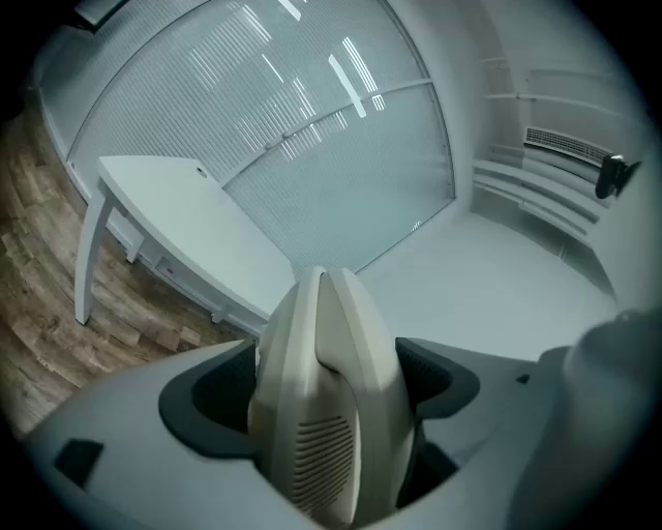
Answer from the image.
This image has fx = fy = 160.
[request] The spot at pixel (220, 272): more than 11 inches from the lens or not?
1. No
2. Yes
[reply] 2. Yes
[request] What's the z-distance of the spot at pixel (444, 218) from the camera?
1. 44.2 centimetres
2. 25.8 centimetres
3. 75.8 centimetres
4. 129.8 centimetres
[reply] 4. 129.8 centimetres
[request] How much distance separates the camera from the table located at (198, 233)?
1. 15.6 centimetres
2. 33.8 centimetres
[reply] 2. 33.8 centimetres
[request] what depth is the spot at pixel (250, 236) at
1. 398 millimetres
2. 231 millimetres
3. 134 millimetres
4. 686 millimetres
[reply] 4. 686 millimetres
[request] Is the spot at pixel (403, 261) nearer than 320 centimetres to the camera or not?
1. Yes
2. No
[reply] 1. Yes
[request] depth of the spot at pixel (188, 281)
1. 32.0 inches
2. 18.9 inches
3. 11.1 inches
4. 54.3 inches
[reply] 1. 32.0 inches
